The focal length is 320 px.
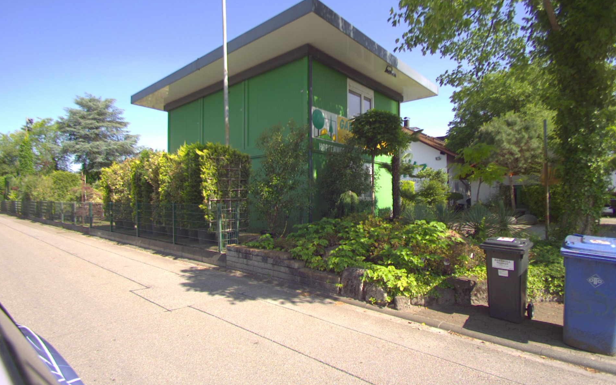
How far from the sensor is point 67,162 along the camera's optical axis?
53.4 m

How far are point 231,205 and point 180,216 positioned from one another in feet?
5.50

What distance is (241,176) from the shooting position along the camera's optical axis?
326 inches

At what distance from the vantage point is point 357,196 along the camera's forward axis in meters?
8.28

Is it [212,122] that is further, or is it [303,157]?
[212,122]

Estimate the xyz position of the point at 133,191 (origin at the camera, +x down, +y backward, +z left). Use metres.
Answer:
(-0.04, -11.45, 6.21)

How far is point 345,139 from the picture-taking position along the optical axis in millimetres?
9606

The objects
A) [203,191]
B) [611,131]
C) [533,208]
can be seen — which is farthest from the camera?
[533,208]

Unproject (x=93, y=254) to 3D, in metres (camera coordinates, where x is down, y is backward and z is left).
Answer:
(1.66, -8.92, 5.96)

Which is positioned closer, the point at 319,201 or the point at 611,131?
the point at 611,131

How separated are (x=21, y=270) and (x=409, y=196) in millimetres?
10195

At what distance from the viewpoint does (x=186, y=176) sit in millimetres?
8313

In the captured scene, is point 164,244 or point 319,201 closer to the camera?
point 164,244

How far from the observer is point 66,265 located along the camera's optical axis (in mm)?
7238

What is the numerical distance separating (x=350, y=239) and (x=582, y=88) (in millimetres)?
4888

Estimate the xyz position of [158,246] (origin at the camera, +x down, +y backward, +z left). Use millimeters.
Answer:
(1513, -9188, 4266)

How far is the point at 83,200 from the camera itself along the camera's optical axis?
16195 mm

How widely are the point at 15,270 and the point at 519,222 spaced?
1082cm

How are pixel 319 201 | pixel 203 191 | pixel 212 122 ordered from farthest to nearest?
pixel 212 122 → pixel 319 201 → pixel 203 191

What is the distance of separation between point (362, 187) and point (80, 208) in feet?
43.0

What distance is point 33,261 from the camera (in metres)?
7.68

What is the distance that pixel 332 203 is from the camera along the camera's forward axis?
9282 mm

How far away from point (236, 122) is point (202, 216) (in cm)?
460
